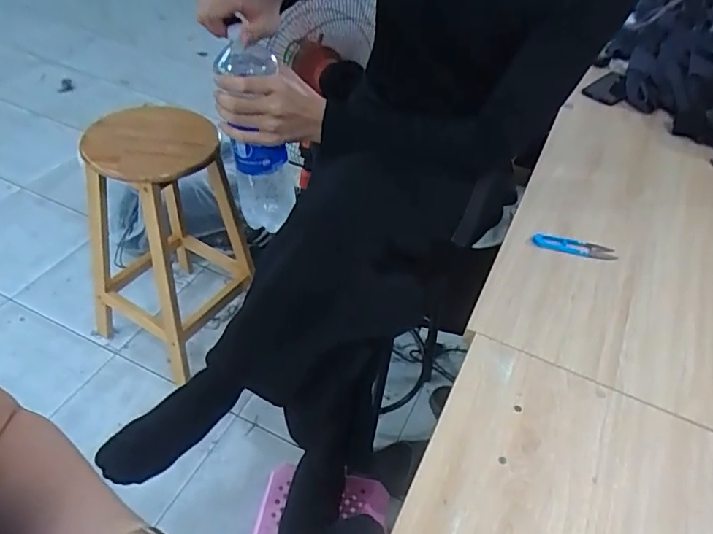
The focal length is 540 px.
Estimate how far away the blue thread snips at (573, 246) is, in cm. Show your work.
Edge pixels: (530, 238), (617, 256)
Physical size ≈ 13.0 cm
Apparent size = √((617 - 530)² + (256 - 238)²) = 89 px
Depth = focal length · physical size / apparent size = 540 · 13.0 / 89 = 78.9 cm
